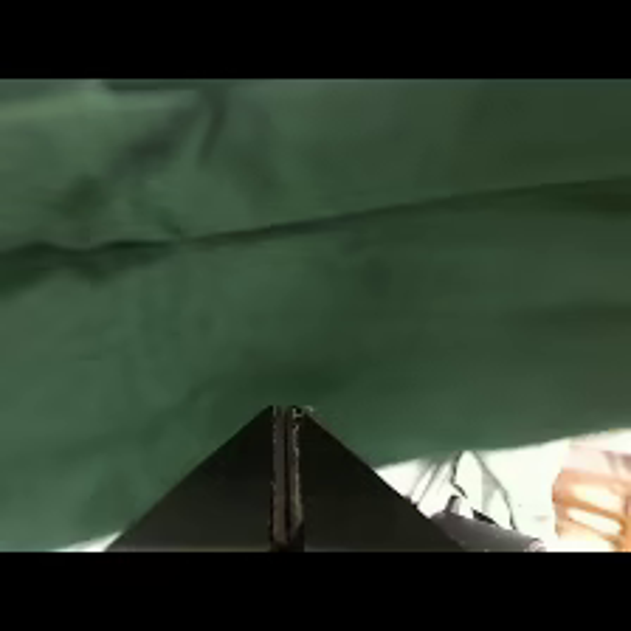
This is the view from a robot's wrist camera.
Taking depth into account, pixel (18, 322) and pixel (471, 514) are 40.0cm apart.
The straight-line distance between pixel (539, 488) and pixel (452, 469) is 12.8cm.
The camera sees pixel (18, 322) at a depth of 23.6cm.
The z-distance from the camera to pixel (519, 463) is 56.4cm.
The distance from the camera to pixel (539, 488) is 59.0cm.
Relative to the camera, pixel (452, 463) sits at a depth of 51.0cm.
